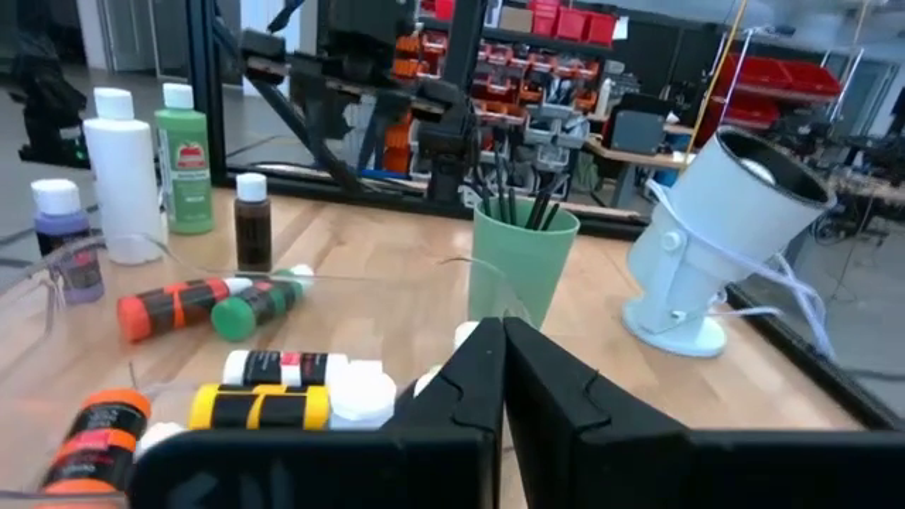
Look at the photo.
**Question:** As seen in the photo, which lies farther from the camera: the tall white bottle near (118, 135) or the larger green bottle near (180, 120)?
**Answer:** the larger green bottle

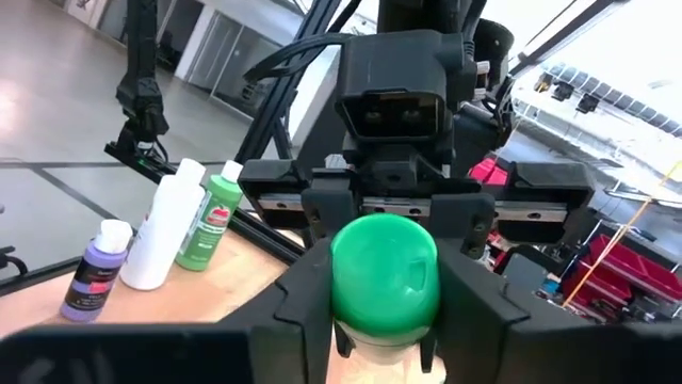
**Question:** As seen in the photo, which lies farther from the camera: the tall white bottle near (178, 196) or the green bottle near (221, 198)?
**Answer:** the green bottle

